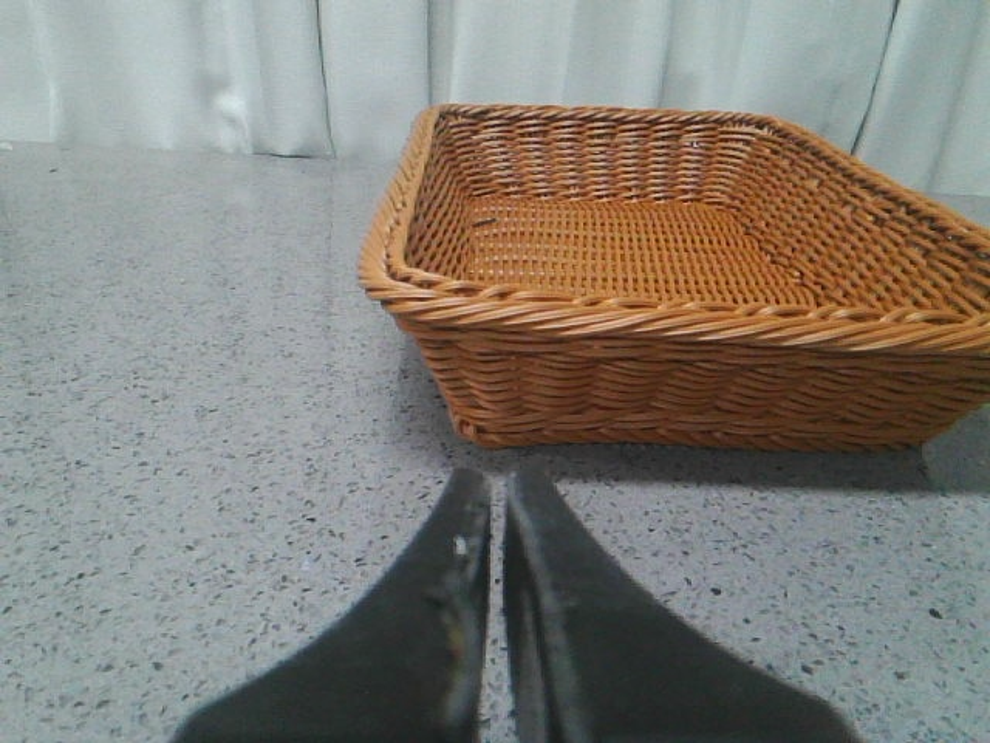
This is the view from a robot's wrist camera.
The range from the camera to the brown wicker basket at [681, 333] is 21.4 centimeters.
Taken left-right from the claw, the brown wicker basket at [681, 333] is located 5.4 centimeters right.
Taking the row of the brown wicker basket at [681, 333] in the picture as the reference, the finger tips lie below it.
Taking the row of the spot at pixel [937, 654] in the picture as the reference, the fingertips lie above it.
